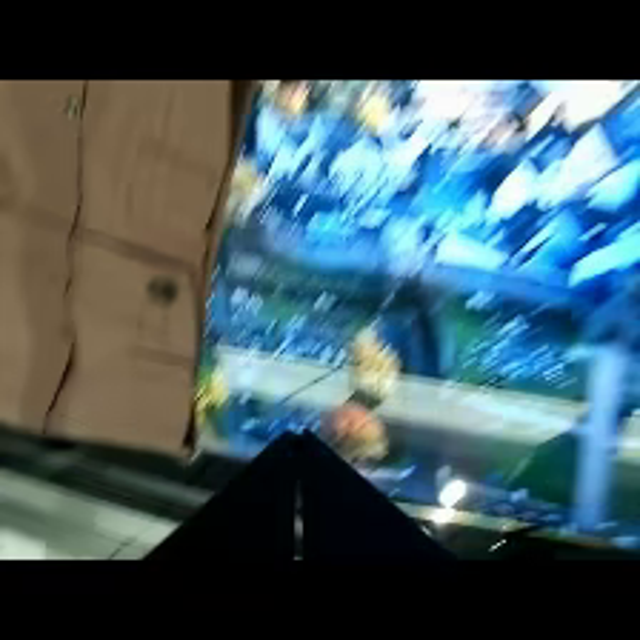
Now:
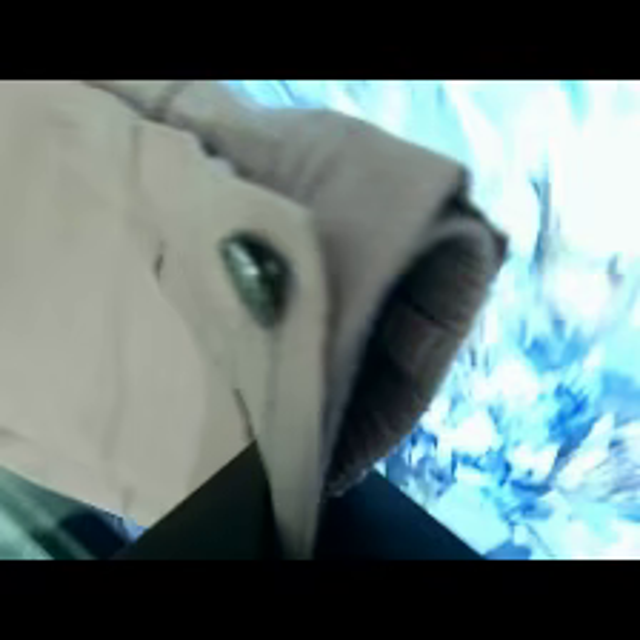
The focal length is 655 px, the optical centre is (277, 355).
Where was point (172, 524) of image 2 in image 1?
on the gripper
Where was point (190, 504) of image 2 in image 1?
on the gripper
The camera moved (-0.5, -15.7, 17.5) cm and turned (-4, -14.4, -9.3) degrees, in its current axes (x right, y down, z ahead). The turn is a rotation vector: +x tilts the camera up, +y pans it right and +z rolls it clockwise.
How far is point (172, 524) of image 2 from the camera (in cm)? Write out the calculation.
In image 1: it moves with the camera, so can't triangulate
Depth by eye ~ 11.7 cm
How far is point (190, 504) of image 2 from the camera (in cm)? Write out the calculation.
In image 1: it moves with the camera, so can't triangulate
Depth by eye ~ 12.5 cm
